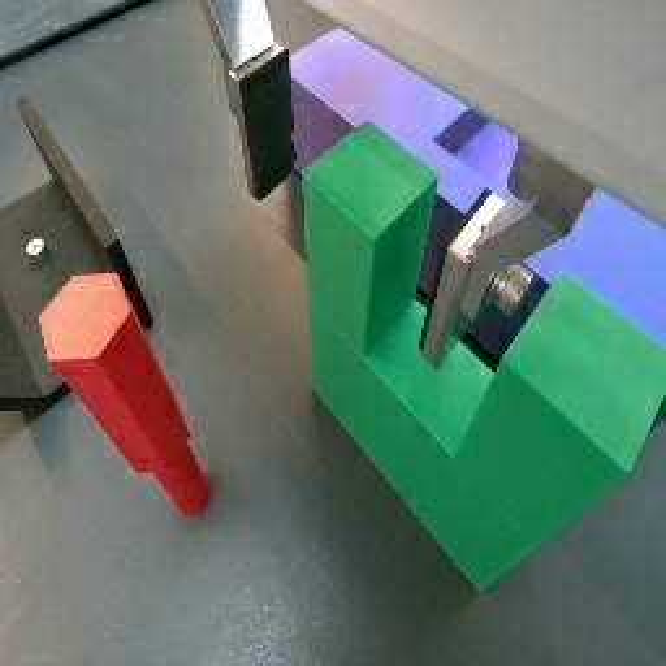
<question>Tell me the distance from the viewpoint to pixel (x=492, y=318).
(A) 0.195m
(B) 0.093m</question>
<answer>A</answer>
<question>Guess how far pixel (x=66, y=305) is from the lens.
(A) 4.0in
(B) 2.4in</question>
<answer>A</answer>
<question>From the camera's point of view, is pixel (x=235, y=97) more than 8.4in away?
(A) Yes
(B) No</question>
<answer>B</answer>
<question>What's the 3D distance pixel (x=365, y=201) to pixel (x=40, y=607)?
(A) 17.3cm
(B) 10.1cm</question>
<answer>A</answer>
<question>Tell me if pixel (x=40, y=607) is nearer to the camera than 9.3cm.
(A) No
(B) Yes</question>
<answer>A</answer>
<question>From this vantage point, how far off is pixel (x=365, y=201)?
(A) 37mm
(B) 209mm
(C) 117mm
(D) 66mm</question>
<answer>C</answer>
